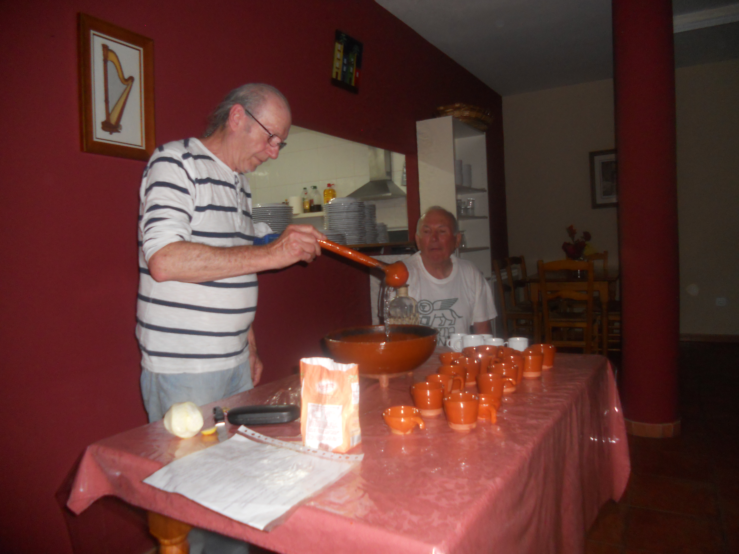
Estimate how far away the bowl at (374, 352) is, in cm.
153.1
